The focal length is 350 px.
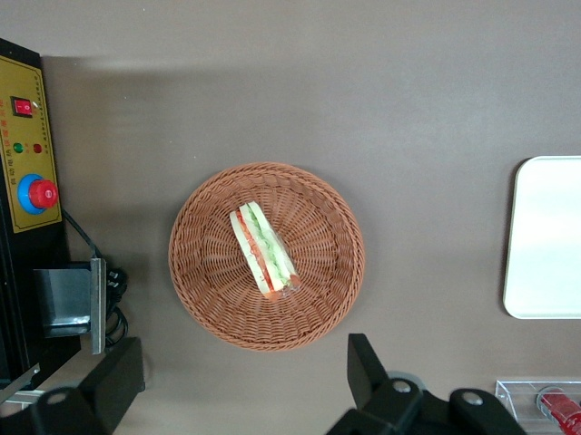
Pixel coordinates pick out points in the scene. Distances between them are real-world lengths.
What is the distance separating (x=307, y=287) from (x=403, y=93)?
338mm

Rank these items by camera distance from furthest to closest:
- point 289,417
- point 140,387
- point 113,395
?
point 289,417 > point 140,387 > point 113,395

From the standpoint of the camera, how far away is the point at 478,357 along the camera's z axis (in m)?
0.602

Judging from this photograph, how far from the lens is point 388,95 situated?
53.1 centimetres

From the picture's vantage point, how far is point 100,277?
1.701ft

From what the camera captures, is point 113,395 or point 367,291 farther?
point 367,291

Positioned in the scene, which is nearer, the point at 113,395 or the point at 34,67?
the point at 113,395

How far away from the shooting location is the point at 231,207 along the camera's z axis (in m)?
0.556

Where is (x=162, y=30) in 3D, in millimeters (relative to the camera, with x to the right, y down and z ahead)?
(-196, -289, 526)

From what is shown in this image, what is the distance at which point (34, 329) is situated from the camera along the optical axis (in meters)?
0.513

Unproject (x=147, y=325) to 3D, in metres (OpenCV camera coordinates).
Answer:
(-0.254, 0.181, 0.612)

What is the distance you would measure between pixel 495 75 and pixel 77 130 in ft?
2.128

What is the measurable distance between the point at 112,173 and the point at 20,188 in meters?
0.124

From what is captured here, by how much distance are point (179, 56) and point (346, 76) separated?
0.837 feet

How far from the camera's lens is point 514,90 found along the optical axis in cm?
52.4

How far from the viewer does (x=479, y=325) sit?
59.2 centimetres

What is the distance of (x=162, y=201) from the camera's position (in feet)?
1.878

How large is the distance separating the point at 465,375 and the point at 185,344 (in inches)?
19.34

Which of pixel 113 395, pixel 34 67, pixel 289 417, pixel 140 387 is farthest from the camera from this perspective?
pixel 289 417

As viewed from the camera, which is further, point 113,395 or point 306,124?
point 306,124

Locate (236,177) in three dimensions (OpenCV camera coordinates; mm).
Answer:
(-82, -65, 512)

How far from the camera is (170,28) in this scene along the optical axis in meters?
0.525

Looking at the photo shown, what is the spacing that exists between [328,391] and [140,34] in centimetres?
66.2
